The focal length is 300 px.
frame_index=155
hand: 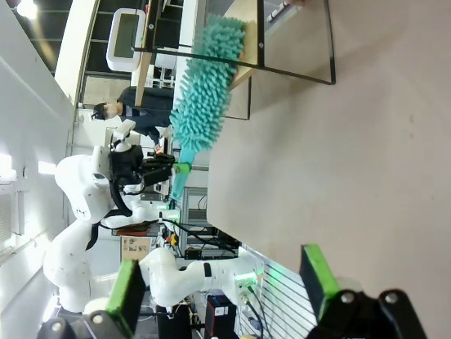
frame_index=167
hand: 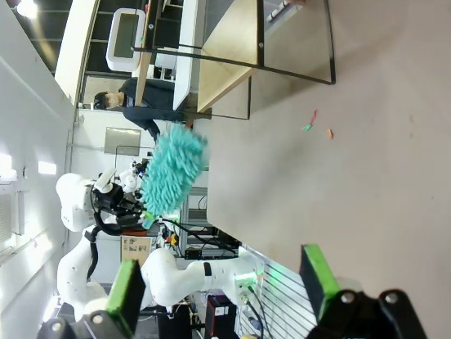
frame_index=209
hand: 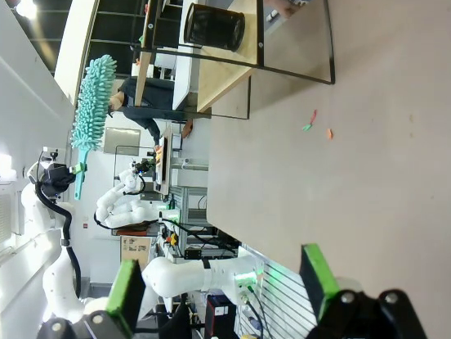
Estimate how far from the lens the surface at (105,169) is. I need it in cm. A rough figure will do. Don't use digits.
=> five hundred twenty-one centimetres
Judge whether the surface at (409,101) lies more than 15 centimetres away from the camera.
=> yes
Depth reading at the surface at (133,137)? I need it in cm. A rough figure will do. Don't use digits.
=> five hundred thirty-five centimetres
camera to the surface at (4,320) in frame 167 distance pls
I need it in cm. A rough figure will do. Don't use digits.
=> two hundred twenty centimetres
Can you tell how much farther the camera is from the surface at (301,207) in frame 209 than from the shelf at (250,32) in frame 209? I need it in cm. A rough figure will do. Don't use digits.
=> thirteen centimetres
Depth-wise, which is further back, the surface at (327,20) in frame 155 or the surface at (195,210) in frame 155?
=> the surface at (195,210) in frame 155
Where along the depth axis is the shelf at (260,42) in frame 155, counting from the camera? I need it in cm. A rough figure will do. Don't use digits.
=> forty-five centimetres
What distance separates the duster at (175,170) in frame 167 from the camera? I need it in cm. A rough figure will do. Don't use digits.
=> fifty-eight centimetres
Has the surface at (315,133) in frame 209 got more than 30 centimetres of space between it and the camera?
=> yes
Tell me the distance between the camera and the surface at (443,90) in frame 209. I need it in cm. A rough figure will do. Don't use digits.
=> twenty-nine centimetres
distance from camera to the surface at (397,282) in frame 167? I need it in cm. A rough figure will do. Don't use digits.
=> thirty-four centimetres
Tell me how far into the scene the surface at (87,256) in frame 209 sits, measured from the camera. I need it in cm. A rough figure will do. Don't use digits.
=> five hundred twelve centimetres
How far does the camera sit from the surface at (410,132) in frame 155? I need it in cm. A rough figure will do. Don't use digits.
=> thirty-four centimetres
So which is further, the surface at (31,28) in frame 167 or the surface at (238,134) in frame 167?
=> the surface at (31,28) in frame 167
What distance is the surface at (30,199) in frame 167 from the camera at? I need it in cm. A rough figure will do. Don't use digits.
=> three hundred thirty-two centimetres
